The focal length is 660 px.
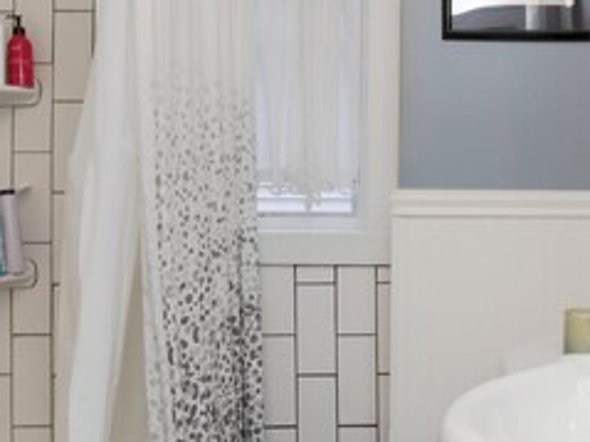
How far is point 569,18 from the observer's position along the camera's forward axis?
5.41 feet

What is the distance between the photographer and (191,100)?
5.45 ft

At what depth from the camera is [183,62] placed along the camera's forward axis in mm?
1634

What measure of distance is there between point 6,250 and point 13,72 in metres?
0.48

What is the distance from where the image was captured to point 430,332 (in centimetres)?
179

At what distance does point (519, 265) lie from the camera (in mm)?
1734

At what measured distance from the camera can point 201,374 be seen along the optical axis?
1.67m

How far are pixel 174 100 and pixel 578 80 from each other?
102cm

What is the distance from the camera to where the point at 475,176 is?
1.75 m

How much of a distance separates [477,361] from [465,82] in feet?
2.51

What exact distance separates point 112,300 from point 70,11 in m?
0.99

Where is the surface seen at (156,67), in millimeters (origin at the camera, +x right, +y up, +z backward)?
(-268, 330, -1527)

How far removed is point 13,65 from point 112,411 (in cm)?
99

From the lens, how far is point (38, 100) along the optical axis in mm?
2140

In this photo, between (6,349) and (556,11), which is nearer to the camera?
(556,11)

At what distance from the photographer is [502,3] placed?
1.69 meters

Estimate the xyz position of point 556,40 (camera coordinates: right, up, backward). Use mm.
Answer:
(709, 494, -1664)

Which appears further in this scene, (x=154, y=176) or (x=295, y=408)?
(x=295, y=408)

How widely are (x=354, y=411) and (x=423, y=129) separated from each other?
839 millimetres

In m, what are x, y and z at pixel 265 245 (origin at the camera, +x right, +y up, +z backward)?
(-0.06, -0.07, -2.02)

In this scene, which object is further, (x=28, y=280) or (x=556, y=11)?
(x=28, y=280)
